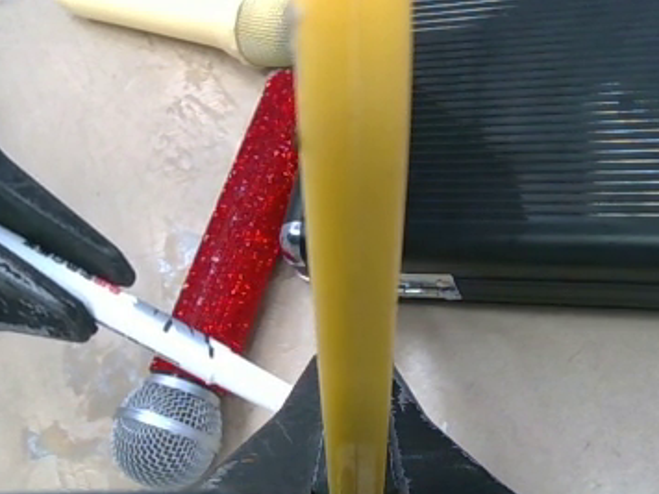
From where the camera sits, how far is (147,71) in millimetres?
516

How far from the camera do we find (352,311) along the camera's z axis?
0.227ft

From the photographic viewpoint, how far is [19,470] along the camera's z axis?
1.289 ft

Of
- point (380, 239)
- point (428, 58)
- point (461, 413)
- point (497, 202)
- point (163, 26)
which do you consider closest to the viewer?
point (380, 239)

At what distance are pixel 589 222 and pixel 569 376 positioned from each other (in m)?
0.07

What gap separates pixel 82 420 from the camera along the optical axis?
15.52 inches

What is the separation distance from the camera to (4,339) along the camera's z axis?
44.3cm

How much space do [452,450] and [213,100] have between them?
0.41 metres

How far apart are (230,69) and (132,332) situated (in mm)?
339

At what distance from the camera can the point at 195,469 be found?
327 millimetres

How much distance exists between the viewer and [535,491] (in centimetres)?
29.5

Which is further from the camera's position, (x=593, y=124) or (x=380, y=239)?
(x=593, y=124)

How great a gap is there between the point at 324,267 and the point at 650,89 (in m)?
0.28

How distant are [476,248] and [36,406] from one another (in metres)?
0.27

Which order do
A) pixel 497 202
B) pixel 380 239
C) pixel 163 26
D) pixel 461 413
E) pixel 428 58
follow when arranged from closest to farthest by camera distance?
1. pixel 380 239
2. pixel 497 202
3. pixel 461 413
4. pixel 428 58
5. pixel 163 26

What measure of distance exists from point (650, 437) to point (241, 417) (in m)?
0.19

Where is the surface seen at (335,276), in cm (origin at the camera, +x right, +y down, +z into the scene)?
(0.1, 0.3, 6.7)

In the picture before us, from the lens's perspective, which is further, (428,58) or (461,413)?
(428,58)

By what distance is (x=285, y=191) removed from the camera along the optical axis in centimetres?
38.4

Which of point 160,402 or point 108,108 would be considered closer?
point 160,402

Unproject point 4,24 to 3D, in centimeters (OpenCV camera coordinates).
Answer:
(-26.2, -17.9, 60.8)

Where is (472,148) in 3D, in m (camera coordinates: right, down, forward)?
(0.062, -0.042, 0.314)

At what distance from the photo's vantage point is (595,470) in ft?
0.95
